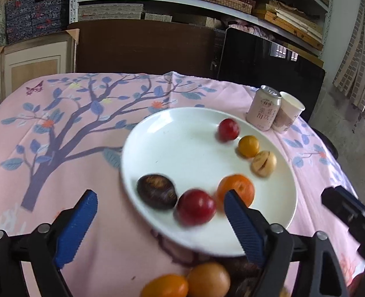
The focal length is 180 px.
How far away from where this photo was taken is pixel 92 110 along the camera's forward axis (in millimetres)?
312

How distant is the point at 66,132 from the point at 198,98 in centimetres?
30.7

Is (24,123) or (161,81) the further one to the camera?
(161,81)

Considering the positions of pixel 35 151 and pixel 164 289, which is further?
pixel 35 151

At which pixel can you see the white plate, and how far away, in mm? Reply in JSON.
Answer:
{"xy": [162, 139], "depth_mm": 280}

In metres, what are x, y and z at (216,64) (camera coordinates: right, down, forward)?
(0.225, -0.531, 1.032)

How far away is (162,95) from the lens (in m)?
0.402

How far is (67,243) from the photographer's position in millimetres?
61

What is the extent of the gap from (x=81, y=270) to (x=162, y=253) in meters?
0.088

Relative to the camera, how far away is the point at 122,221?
0.179m

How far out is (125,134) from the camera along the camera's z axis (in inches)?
11.15

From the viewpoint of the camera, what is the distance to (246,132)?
0.322 metres

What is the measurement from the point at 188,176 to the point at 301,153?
0.951ft

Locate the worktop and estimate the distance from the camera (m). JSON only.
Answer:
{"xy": [18, 139], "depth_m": 0.216}

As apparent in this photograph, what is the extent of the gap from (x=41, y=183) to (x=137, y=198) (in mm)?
142

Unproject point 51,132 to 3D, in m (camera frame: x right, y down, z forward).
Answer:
(-0.229, -0.028, 0.251)

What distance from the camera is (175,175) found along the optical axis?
243 mm

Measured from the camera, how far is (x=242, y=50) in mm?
919

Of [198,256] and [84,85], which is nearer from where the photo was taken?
[198,256]
